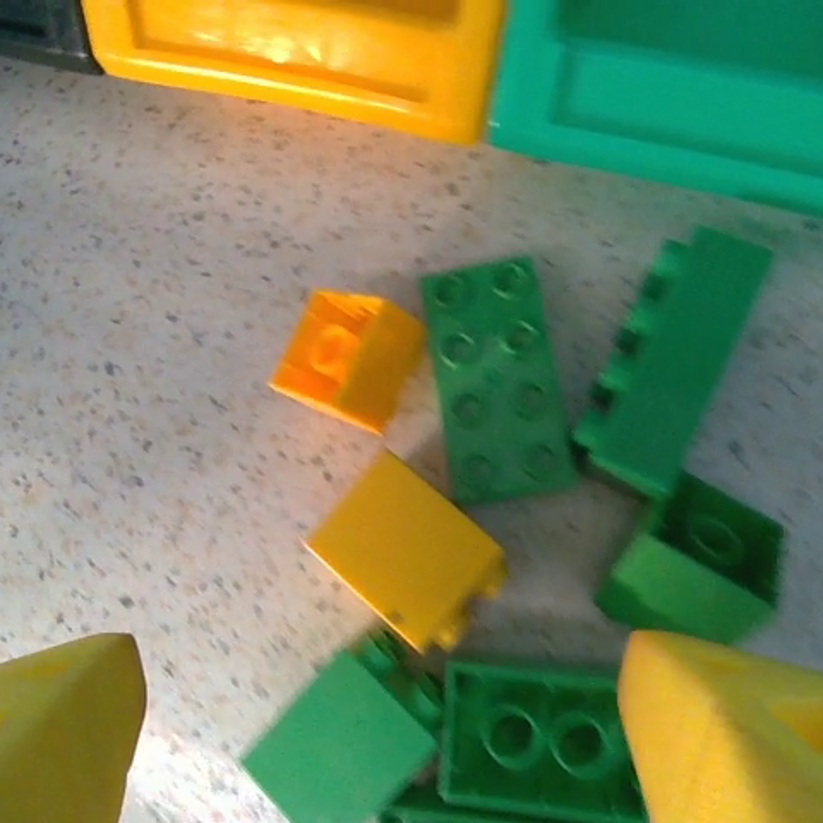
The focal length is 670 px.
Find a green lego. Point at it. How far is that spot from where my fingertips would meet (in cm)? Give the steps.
Where the fingertips would meet: pixel (381, 667), depth ≈ 9.3 cm
Green lego: pixel (508, 444), depth ≈ 17.3 cm
Forward = object depth - fingertip depth = 17.3 - 9.3 = 8.0 cm
Right of the fingertips ≈ 3.4 cm
Down from the fingertips ≈ -2.8 cm
Distance = √(forward² + right² + down²) = √(8.0² + 3.4² + (-2.8)²) = 9.1 cm
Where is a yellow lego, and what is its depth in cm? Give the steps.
Pixel: (396, 540)
Edges: (344, 499), (467, 605)
Size in the image = √((467 - 344)² + (605 - 499)²) = 162 px
True size ≈ 3.9 cm
Depth = focal length × true size / size in the image = 670 × 3.9 / 162 = 16.1 cm
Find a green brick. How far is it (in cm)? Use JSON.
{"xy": [698, 573], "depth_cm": 15.0}
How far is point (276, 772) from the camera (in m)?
0.158
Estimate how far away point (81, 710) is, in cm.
7.5
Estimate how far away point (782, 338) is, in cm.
18.4
